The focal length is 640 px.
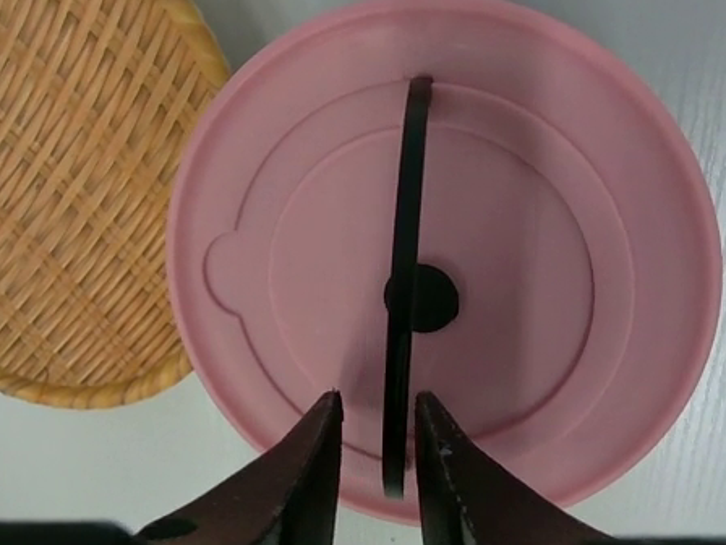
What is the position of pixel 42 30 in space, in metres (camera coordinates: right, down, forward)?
(-0.100, -0.076, 0.207)

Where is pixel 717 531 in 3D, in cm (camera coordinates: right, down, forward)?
(12.6, 9.2, 21.4)

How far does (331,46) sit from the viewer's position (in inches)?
5.50

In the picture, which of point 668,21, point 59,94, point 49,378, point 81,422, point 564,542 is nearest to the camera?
point 564,542

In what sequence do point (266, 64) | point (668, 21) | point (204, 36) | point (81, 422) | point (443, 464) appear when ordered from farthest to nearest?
1. point (81, 422)
2. point (204, 36)
3. point (668, 21)
4. point (266, 64)
5. point (443, 464)

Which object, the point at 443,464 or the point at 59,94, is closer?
the point at 443,464

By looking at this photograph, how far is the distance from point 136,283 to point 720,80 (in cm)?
19.6

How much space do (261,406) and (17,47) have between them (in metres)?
0.14

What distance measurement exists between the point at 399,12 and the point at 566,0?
69 millimetres

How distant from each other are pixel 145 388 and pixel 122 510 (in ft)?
0.28

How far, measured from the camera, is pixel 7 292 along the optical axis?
9.51 inches

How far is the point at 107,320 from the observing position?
0.24 m

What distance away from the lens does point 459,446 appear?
10.3 cm

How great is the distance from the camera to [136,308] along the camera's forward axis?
0.762 feet

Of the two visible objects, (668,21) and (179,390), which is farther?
(179,390)

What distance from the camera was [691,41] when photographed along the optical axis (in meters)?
0.17

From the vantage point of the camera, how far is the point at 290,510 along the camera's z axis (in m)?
0.08

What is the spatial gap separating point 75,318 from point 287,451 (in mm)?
166

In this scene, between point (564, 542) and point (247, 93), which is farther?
point (247, 93)

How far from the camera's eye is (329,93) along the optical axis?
0.15m

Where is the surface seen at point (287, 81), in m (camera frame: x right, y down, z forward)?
(-0.017, -0.042, 0.144)

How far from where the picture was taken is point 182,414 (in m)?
0.26

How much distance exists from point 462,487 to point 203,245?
9.6 centimetres
